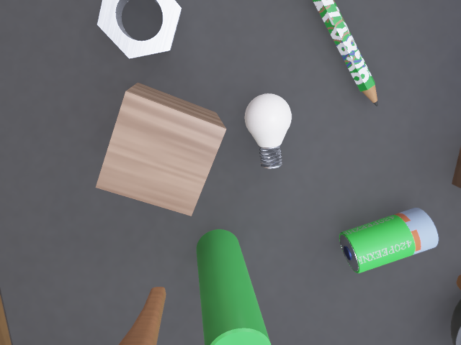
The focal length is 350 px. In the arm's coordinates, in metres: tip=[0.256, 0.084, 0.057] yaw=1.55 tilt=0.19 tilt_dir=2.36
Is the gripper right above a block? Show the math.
Block: at (160, 149)
Spot straight below the gripper: (254, 186)
Offset right in the image ≈ -0.048 m
Offset up in the image ≈ 0.039 m
Image right, in the arm's axes = (cos(yaw), sin(yaw)) = (cos(1.55), sin(1.55)) = (0.021, 1.000)
Image up, in the arm's axes = (-sin(yaw), cos(yaw)) = (-1.000, 0.021)
Move = offset right × image right + offset up × image up = -0.048 × (0.021, 1.000) + 0.039 × (-1.000, 0.021) = (-0.040, -0.047) m
New position = tip + move = (0.256, 0.084) + (-0.040, -0.047) = (0.216, 0.037) m
Length of the move = √((-0.040)² + (-0.047)²) = 0.062 m
Lined up (within 0.02 m)? 0.062 ≥ 0.02, so no
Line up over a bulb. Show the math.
Bulb: at (269, 126)
Spot straight below the gripper: (254, 186)
Offset right in the image ≈ 0.003 m
Offset up in the image ≈ 0.040 m
Image right, in the arm's axes = (cos(yaw), sin(yaw)) = (cos(1.55), sin(1.55)) = (0.021, 1.000)
Image up, in the arm's axes = (-sin(yaw), cos(yaw)) = (-1.000, 0.021)
Move = offset right × image right + offset up × image up = 0.003 × (0.021, 1.000) + 0.040 × (-1.000, 0.021) = (-0.040, 0.004) m
New position = tip + move = (0.256, 0.084) + (-0.040, 0.004) = (0.216, 0.088) m
Length of the move = √((-0.040)² + 0.004²) = 0.040 m
Lined up already (within 0.02 m)? 0.040 ≥ 0.02, so no
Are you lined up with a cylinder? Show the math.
Cylinder: at (227, 293)
Spot straight below the gripper: (254, 186)
Offset right in the image ≈ -0.025 m
Offset up in the image ≈ -0.026 m
Image right, in the arm's axes = (cos(yaw), sin(yaw)) = (cos(1.55), sin(1.55)) = (0.021, 1.000)
Image up, in the arm's axes = (-sin(yaw), cos(yaw)) = (-1.000, 0.021)
Move = offset right × image right + offset up × image up = -0.025 × (0.021, 1.000) + (-0.026) × (-1.000, 0.021) = (0.025, -0.026) m
New position = tip + move = (0.256, 0.084) + (0.025, -0.026) = (0.281, 0.058) m
Length of the move = √(0.025² + (-0.026)²) = 0.036 m
Lined up (within 0.02 m)? 0.036 ≥ 0.02, so no
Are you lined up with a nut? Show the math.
Nut: at (130, 45)
Spot straight below the gripper: (254, 186)
Offset right in the image ≈ -0.059 m
Offset up in the image ≈ 0.081 m
Image right, in the arm's axes = (cos(yaw), sin(yaw)) = (cos(1.55), sin(1.55)) = (0.021, 1.000)
Image up, in the arm's axes = (-sin(yaw), cos(yaw)) = (-1.000, 0.021)
Move = offset right × image right + offset up × image up = -0.059 × (0.021, 1.000) + 0.081 × (-1.000, 0.021) = (-0.082, -0.057) m
New position = tip + move = (0.256, 0.084) + (-0.082, -0.057) = (0.174, 0.027) m
Length of the move = √((-0.082)² + (-0.057)²) = 0.100 m
Lined up (within 0.02 m)? 0.100 ≥ 0.02, so no
